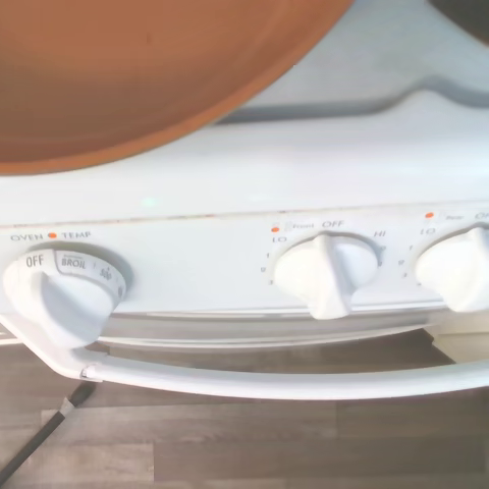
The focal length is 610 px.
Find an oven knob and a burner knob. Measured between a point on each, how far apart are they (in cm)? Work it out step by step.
Oven knob: pixel (64, 290), depth ≈ 29.2 cm
Burner knob: pixel (325, 275), depth ≈ 28.4 cm
Offset across the image ≈ 12.3 cm
Depth offset = 29.2 − 28.4 = 0.8 cm
Distance = √(offset across the image² + depth offset²) = √(12.3² + 0.8²) = 12.3 cm
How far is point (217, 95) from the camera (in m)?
0.227
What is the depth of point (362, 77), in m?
0.271
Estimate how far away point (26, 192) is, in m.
0.267
